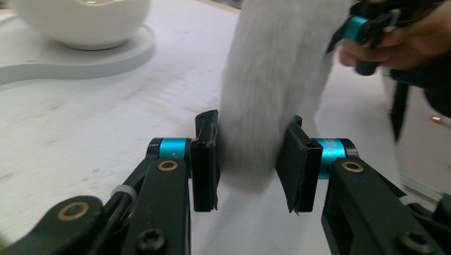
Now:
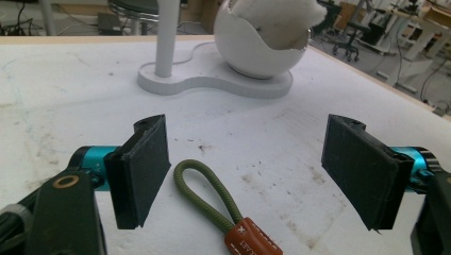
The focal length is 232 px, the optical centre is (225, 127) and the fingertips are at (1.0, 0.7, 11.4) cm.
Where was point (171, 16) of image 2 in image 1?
out of view
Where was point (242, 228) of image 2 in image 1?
out of view
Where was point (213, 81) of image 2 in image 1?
[25, 69]
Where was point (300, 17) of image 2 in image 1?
out of view
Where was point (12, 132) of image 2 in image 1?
out of view
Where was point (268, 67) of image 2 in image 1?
[109, 30]
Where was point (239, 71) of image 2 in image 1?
[73, 46]
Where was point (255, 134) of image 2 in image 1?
[95, 129]
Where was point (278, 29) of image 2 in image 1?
out of view
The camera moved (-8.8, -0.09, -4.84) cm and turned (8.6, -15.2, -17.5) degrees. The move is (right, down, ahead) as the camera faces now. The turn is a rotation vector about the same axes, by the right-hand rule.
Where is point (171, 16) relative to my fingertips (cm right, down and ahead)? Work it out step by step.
Match in image 1: out of view, so can't triangulate
Depth: about 24.3 cm
Right of the camera: about -5.7 cm
Down from the camera: about -11.8 cm
Offset = (right, down, depth) - fingertips = (-5.7, -11.8, 24.3) - (1.0, 0.7, 11.4) = (-6.7, -12.5, 12.9) cm
Between the fingers? no
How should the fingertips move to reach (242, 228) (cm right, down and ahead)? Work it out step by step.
Match in image 1: out of view, so can't triangulate
Depth: about 15.2 cm
Right of the camera = (x - centre x) * depth / focal length = (242 - 225) * 15.2 / 232 = 1.1 cm
Down from the camera = (y - centre y) * depth / focal length = (228 - 127) * 15.2 / 232 = 6.6 cm
Offset = (right, down, depth) - fingertips = (1.1, 6.6, 15.2) - (1.0, 0.7, 11.4) = (0.1, 5.9, 3.8) cm
Between the fingers? no
